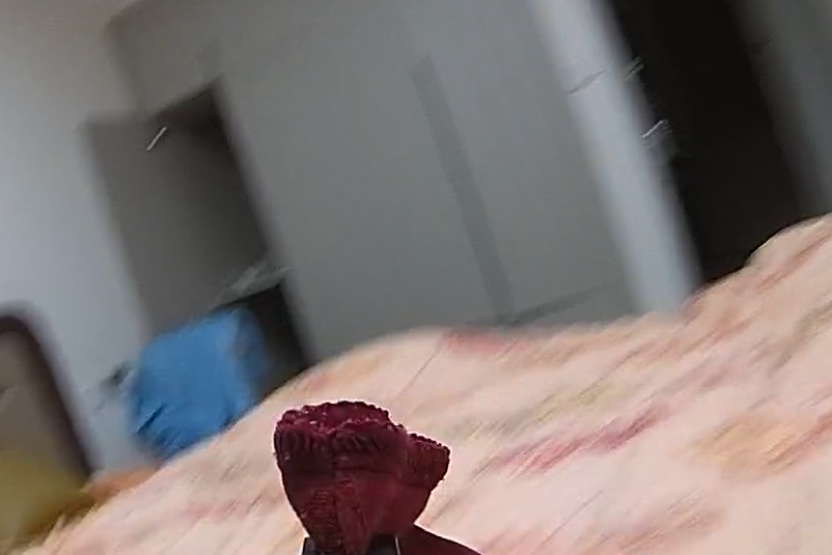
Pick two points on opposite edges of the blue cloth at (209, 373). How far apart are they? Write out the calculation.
Real size: about 56.6 cm
Opposite edges: (129, 414), (263, 347)
Size in the image = sqrt((263 - 129)^2 + (414 - 347)^2) = 150 px
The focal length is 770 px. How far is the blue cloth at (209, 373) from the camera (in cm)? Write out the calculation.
Distance from the camera = focal length * real size / size in the image = 770 * 56.6 / 150 = 290.5 cm
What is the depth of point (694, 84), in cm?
365.1
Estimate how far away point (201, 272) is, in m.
3.355
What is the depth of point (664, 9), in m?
3.613
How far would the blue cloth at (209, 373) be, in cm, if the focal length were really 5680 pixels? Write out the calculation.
Distance from the camera = focal length * real size / size in the image = 5680 * 56.6 / 150 = 2143.3 cm
